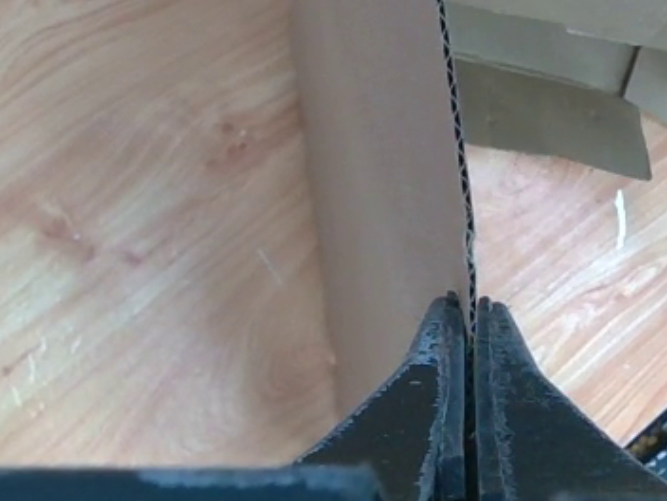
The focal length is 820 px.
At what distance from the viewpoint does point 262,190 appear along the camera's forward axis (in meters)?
0.425

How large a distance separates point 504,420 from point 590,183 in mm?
381

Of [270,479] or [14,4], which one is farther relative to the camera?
[14,4]

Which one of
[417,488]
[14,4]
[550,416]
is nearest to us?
[417,488]

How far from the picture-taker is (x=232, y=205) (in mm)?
424

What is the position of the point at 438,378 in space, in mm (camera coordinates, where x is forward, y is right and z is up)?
(103, 13, -16)

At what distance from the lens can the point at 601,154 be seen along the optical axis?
1.391ft

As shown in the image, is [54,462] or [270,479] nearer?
[270,479]

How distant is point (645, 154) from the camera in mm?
427

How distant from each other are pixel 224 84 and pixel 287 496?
1.299 feet

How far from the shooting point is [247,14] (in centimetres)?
41.4

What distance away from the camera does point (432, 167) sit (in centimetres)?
14.0

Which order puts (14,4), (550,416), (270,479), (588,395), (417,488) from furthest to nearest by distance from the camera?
(588,395), (14,4), (550,416), (417,488), (270,479)

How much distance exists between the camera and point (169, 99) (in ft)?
1.359

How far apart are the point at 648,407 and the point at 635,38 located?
307 mm

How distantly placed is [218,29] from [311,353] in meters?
0.170

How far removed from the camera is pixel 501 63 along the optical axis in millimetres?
418

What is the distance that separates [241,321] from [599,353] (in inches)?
7.90

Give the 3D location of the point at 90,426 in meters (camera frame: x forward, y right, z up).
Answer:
(0.429, -0.116, -0.085)

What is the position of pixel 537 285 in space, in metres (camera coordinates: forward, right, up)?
(0.448, 0.114, -0.020)

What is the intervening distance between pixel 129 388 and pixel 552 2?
0.300 m

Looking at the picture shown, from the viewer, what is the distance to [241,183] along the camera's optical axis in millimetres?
423

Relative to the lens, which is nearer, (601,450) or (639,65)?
(601,450)
